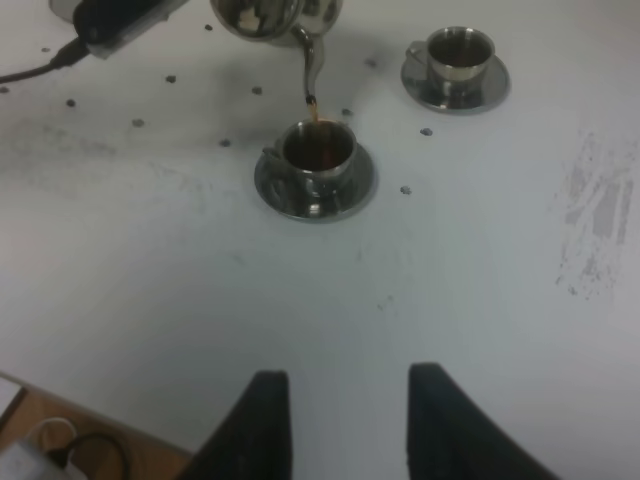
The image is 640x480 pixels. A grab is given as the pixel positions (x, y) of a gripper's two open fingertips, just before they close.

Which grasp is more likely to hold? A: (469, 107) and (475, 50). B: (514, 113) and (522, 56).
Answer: A

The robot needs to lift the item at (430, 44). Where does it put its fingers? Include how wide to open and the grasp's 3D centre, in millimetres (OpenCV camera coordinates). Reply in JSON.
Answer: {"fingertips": [[399, 81], [499, 94]], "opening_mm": 86, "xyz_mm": [114, -135, 525]}

